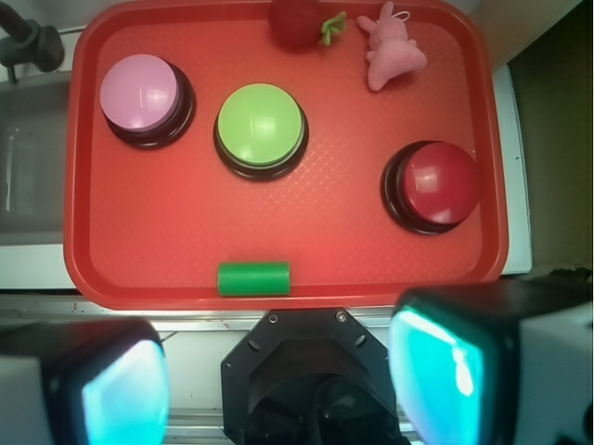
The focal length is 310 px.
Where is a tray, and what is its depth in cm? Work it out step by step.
Pixel: (93, 277)
Endpoints: (67, 154), (500, 154)
Apparent size = 500 − 67 = 433 px
Real size ≈ 40.9 cm
Distance from the camera = focal length × real size / apparent size = 310 × 40.9 / 433 = 29.3 cm
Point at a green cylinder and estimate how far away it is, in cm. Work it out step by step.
Pixel: (253, 277)
Endpoints: (217, 279), (290, 279)
Apparent size = 290 − 217 = 73 px
Real size ≈ 6.1 cm
Distance from the camera = focal length × real size / apparent size = 310 × 6.1 / 73 = 25.9 cm
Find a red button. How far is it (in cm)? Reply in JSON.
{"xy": [439, 184], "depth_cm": 25.5}
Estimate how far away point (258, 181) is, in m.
0.29
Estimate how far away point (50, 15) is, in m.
0.29
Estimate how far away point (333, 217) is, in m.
0.29
